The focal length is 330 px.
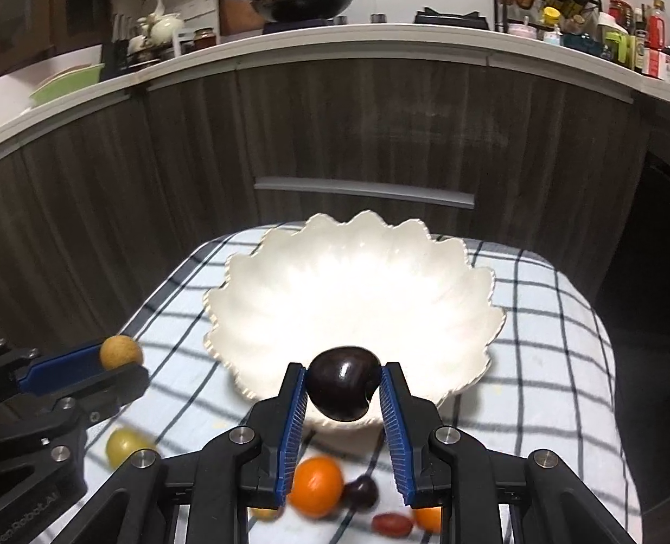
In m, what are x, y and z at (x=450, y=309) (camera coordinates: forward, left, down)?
(0.333, -0.120, 0.039)

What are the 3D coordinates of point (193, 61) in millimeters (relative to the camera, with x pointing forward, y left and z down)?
(679, 364, -541)

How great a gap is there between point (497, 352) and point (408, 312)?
0.350 feet

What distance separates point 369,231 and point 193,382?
0.266 metres

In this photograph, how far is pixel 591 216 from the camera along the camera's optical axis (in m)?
0.619

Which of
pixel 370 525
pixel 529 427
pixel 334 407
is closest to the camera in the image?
pixel 334 407

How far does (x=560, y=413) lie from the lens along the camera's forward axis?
0.233 meters

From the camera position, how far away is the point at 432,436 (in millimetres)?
73

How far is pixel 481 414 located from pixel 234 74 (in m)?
0.849

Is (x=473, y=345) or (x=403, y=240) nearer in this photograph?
(x=473, y=345)

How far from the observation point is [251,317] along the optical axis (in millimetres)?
340

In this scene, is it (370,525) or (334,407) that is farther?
(370,525)

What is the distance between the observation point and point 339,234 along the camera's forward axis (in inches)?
16.22

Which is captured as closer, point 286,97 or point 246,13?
point 286,97

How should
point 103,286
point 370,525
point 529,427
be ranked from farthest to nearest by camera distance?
point 103,286
point 529,427
point 370,525

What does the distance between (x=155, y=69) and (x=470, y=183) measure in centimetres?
88.7

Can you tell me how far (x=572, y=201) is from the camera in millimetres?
621

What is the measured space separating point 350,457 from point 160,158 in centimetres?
102.9

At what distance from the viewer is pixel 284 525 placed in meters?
0.190

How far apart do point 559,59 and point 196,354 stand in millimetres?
776

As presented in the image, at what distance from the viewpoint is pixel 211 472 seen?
0.061 m

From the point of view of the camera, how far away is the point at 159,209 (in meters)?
1.001

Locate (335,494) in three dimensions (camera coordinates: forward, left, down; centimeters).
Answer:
(18.4, 0.1, 14.5)
